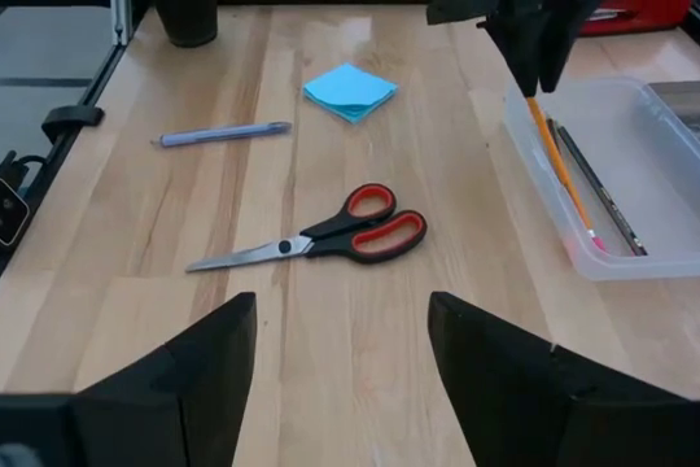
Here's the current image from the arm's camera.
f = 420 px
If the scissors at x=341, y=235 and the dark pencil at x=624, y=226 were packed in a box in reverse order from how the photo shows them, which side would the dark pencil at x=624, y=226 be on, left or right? Left
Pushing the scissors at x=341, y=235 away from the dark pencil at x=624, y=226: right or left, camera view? Left
